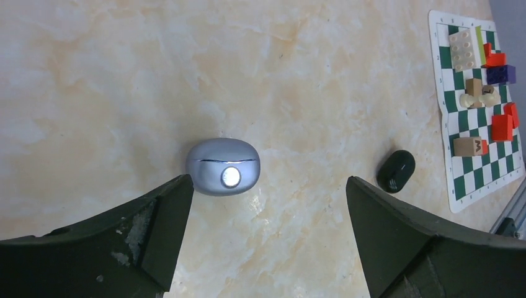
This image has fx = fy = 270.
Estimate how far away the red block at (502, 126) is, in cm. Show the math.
Physical size ≈ 5.1 cm
Endpoints: (502, 115), (502, 141)
Size in the image = 141 − 115 = 26 px
Depth = focal length × physical size ÷ size in the image = 270 × 5.1 ÷ 26 = 53.0 cm
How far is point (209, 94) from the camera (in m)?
0.24
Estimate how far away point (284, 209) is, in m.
0.28
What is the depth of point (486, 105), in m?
0.51
